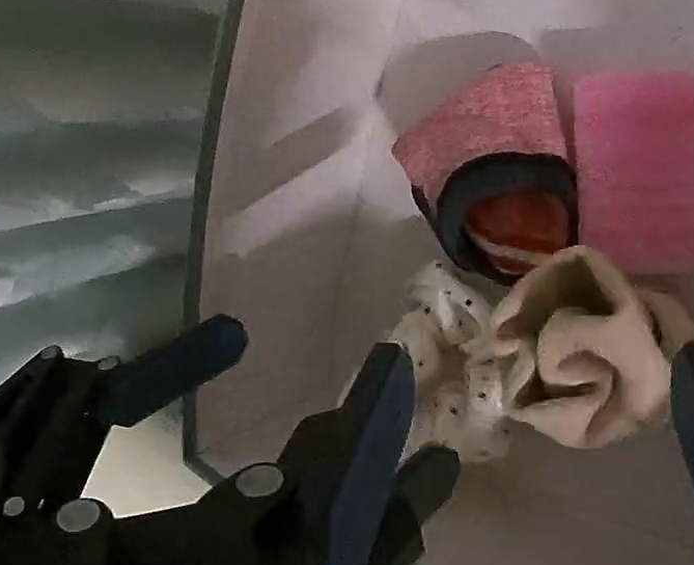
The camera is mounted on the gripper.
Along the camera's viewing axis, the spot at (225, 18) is 0.196 metres out.
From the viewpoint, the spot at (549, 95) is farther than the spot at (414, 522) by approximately 0.073 metres.
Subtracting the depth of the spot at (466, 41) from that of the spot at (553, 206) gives -0.033 metres.
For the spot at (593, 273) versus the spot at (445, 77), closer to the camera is the spot at (593, 273).
